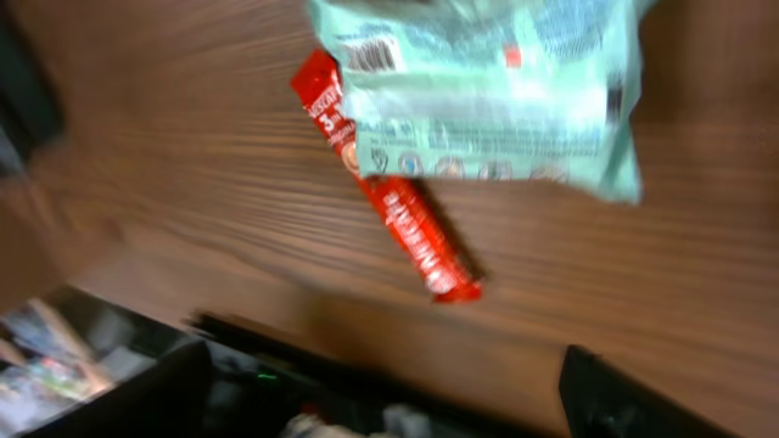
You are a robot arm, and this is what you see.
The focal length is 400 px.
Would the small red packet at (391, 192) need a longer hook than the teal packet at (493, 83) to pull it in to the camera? Yes.
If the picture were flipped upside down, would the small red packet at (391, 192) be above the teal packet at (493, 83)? Yes.
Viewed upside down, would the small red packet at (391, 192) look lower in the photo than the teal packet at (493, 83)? No.
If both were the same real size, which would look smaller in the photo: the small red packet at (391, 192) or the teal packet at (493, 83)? The small red packet.
